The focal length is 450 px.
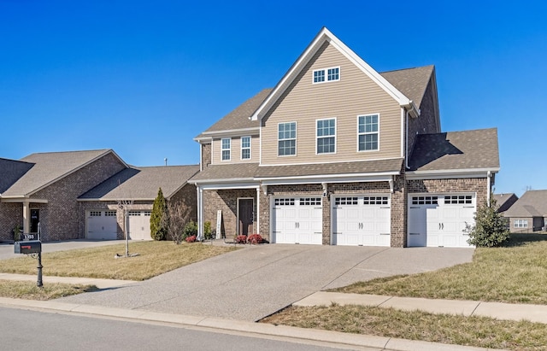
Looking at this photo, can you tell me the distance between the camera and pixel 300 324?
8641 mm

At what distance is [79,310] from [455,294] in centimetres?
878

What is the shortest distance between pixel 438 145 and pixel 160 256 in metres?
13.9

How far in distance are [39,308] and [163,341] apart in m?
4.78

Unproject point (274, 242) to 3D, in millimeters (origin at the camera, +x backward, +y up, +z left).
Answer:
(-21703, -3277, -62)

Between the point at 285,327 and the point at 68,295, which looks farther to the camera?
the point at 68,295

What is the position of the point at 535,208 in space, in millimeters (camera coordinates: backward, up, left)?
(-59281, -4419, -34731)

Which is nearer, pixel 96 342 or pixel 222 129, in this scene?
pixel 96 342

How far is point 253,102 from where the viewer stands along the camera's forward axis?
94.6ft

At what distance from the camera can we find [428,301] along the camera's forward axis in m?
10.0

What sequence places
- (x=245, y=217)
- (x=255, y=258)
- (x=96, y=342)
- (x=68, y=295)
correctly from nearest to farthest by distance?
(x=96, y=342), (x=68, y=295), (x=255, y=258), (x=245, y=217)

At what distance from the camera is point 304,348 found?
7.29m

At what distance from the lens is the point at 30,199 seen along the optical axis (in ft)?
95.0

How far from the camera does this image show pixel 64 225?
103 feet

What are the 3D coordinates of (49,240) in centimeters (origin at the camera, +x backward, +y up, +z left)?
(-3006, -437, 1508)

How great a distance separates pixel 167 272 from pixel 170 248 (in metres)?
5.89

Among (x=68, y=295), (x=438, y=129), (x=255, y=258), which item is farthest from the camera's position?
(x=438, y=129)

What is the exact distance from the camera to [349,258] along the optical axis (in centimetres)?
1653

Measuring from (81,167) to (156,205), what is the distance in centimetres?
838

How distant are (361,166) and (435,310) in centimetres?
1117

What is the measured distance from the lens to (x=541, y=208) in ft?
194

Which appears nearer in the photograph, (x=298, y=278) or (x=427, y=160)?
(x=298, y=278)

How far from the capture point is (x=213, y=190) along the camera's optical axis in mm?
25484
